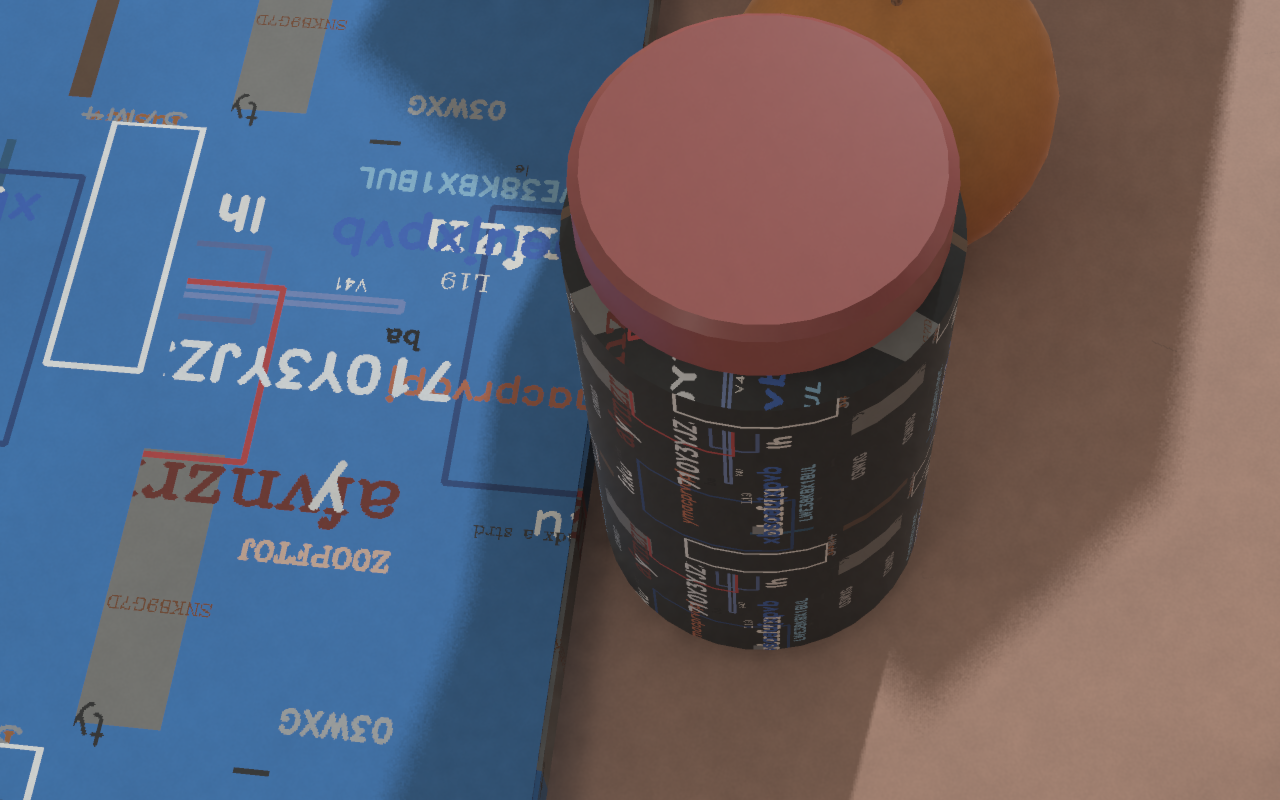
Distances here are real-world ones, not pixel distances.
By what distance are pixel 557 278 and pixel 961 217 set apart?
141 millimetres

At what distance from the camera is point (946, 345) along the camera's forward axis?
34.8 cm

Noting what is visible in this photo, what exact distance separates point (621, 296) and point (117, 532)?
0.553 ft

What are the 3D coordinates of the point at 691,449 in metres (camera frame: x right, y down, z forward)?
(0.009, 0.008, 0.343)

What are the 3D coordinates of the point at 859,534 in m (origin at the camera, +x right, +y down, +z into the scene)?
(0.042, 0.026, 0.382)

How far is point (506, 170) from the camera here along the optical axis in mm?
474

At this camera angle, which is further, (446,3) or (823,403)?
(446,3)

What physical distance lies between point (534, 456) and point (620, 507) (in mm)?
49

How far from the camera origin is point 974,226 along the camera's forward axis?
1.435 ft

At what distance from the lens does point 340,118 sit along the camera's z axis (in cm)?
48.3

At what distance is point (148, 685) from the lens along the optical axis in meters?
0.419

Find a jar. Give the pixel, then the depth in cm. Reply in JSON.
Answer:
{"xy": [763, 319], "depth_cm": 31.0}

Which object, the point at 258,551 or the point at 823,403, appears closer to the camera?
the point at 823,403

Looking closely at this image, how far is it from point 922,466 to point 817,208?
8.4 centimetres

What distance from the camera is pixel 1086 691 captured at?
422mm

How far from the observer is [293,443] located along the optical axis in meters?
0.443

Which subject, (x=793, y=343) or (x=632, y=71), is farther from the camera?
(x=632, y=71)

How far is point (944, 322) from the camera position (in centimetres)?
33.4
